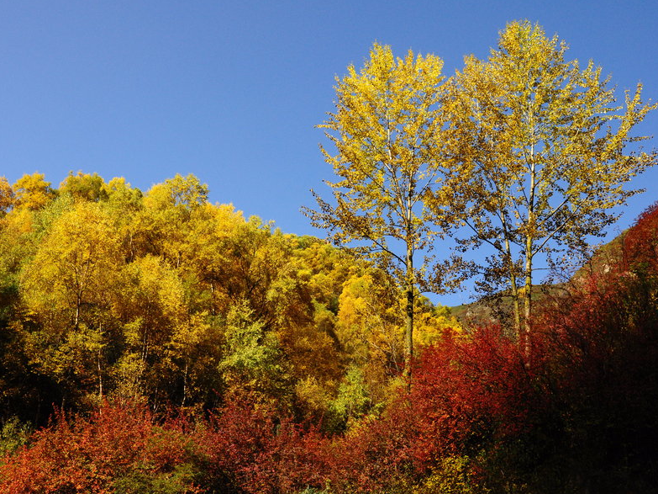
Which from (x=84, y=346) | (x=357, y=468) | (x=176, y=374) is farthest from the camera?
(x=176, y=374)

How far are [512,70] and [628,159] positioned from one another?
4792mm

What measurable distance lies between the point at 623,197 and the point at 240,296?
22211 mm

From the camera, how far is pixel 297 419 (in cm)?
2664

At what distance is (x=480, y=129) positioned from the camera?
15653 mm

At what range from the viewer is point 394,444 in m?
12.7

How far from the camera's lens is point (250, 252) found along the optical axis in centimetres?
3099

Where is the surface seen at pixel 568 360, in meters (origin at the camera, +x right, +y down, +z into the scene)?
(5.40, 2.56, 10.60)

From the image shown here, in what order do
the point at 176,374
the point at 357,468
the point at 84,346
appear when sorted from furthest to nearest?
the point at 176,374, the point at 84,346, the point at 357,468

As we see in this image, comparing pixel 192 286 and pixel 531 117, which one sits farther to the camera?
pixel 192 286

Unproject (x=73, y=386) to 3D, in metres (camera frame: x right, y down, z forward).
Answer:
(-11.24, 6.13, 20.19)

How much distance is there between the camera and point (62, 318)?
821 inches

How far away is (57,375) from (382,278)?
50.0 feet

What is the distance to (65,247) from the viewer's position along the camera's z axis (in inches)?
823

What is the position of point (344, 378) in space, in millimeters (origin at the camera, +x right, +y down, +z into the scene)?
(965, 8035, 28489)

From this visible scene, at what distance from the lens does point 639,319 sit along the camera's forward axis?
10.0 metres

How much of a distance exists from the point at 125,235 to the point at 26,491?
64.1ft

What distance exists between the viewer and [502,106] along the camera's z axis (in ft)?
51.9

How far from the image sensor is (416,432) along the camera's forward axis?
12.6 metres

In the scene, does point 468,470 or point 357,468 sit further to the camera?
point 357,468

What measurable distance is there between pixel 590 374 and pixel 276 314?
21.9m

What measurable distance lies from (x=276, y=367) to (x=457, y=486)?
13.9 metres

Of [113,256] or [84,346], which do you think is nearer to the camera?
[84,346]
